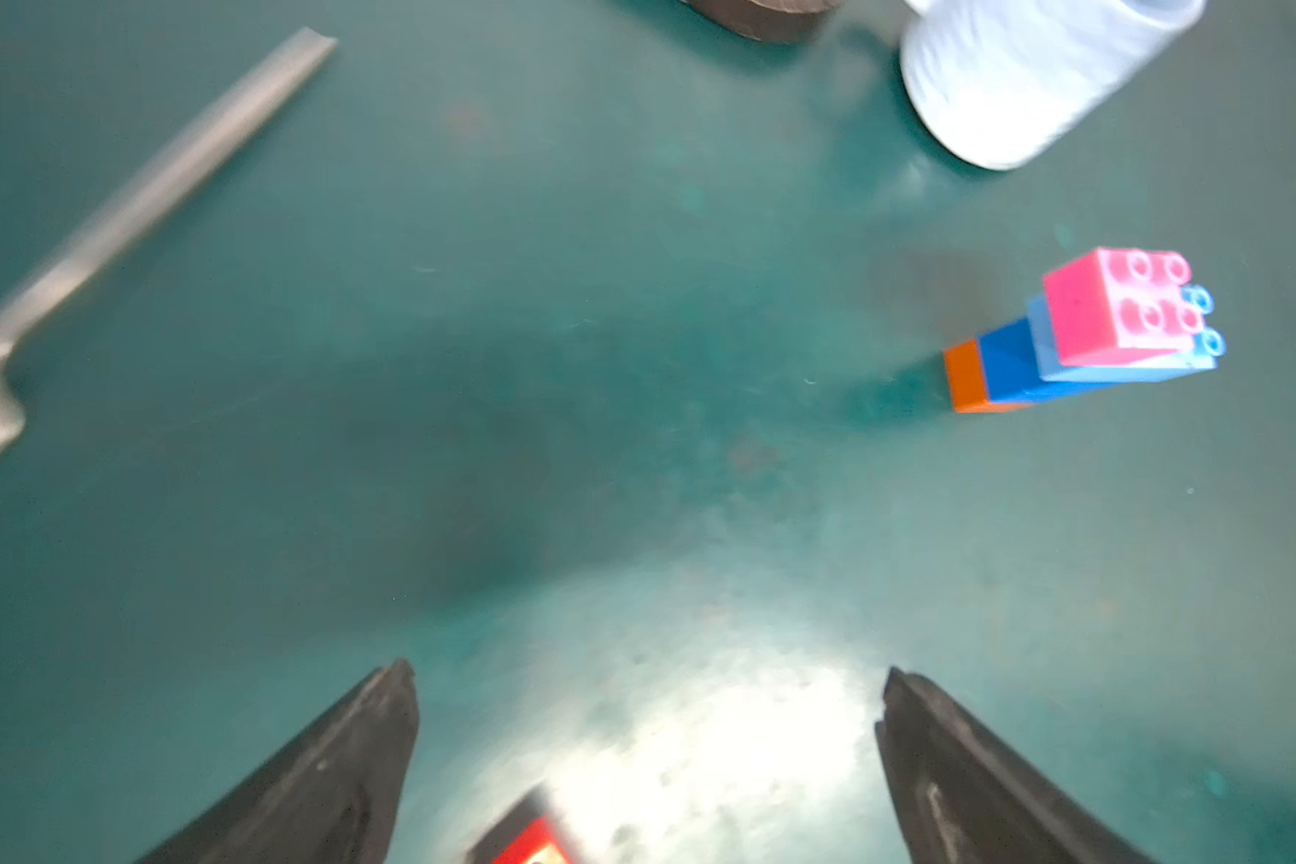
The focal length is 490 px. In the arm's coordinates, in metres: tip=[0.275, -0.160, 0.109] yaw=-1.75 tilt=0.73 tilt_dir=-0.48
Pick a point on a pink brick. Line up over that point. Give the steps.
Pink brick: pixel (1121, 315)
Going straight down, the gripper lands at: (586, 626)
Error right in the picture ≈ 0.160 m
Error up in the picture ≈ 0.095 m
Picture right, in the arm's axes = (cos(yaw), sin(yaw)) = (cos(-1.75), sin(-1.75)) = (-0.178, -0.984)
Picture up, in the arm's axes = (-sin(yaw), cos(yaw)) = (0.984, -0.178)
Move = error right × picture right + error up × picture up = 0.160 × (-0.178, -0.984) + 0.095 × (0.984, -0.178) = (0.065, -0.174) m
New position = tip + move = (0.275, -0.160) + (0.065, -0.174) = (0.340, -0.334) m
Length of the move = √(0.065² + (-0.174)²) = 0.186 m
Already lined up (within 0.02 m)? 0.186 ≥ 0.02, so no
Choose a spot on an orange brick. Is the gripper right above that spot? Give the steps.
Orange brick: pixel (960, 357)
Going straight down, the gripper lands at: (586, 626)
Error right in the picture ≈ 0.183 m
Error up in the picture ≈ 0.112 m
Picture right, in the arm's axes = (cos(yaw), sin(yaw)) = (cos(-1.75), sin(-1.75)) = (-0.178, -0.984)
Picture up, in the arm's axes = (-sin(yaw), cos(yaw)) = (0.984, -0.178)
Move = error right × picture right + error up × picture up = 0.183 × (-0.178, -0.984) + 0.112 × (0.984, -0.178) = (0.078, -0.200) m
New position = tip + move = (0.275, -0.160) + (0.078, -0.200) = (0.353, -0.360) m
Length of the move = √(0.078² + (-0.200)²) = 0.215 m
Lined up (within 0.02 m)? 0.215 ≥ 0.02, so no
